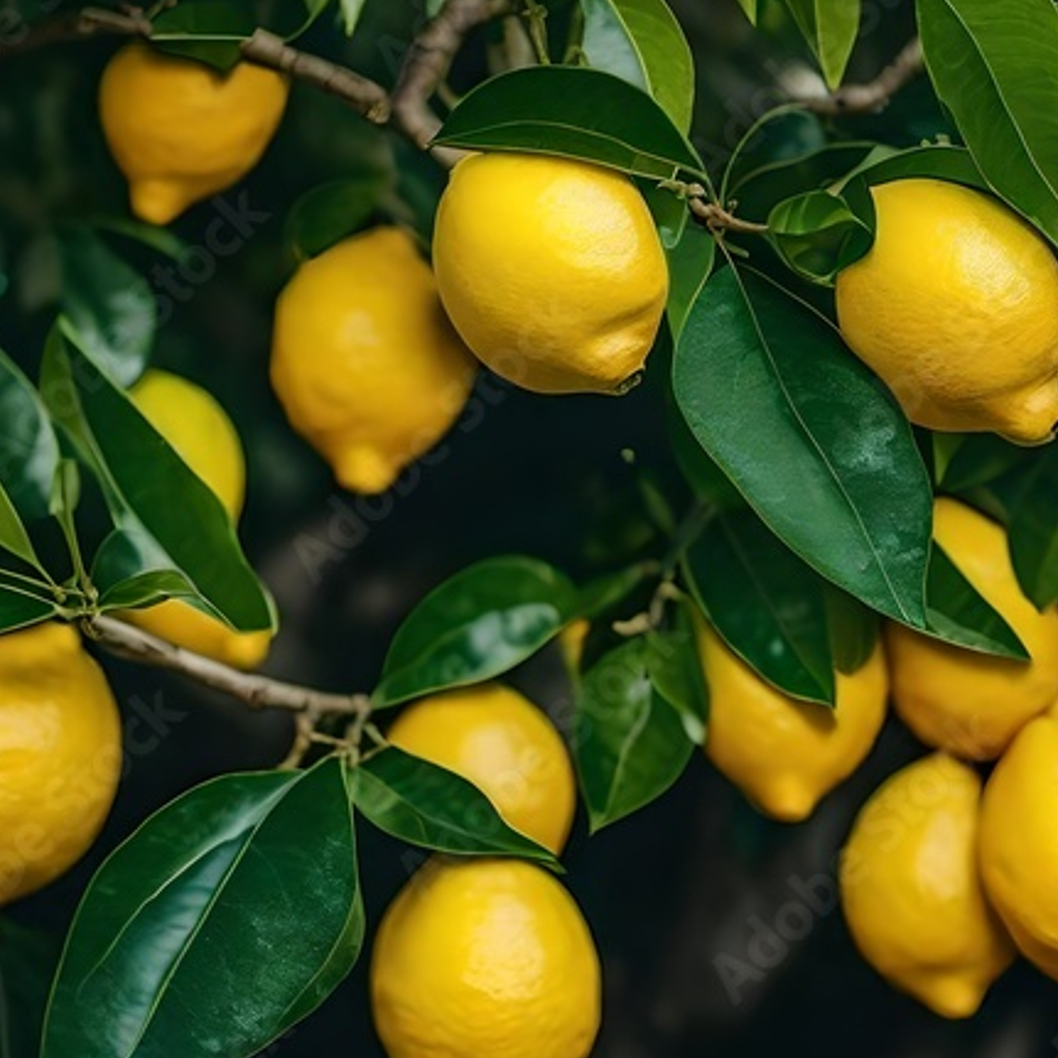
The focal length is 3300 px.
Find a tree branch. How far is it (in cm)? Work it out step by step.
Position in the image: (222, 673)
Endpoints: (82, 624), (369, 710)
Span in the image = √((369 − 82)² + (710 − 624)²) = 300 px
Actual span ≈ 9.0 cm
Depth = focal length × actual span ÷ span in the image = 3300 × 9.0 ÷ 300 = 99.0 cm
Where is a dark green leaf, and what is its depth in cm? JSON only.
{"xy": [200, 946], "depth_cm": 92.0}
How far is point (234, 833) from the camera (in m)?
0.953
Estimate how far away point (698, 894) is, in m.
1.238
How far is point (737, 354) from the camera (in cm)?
93.3
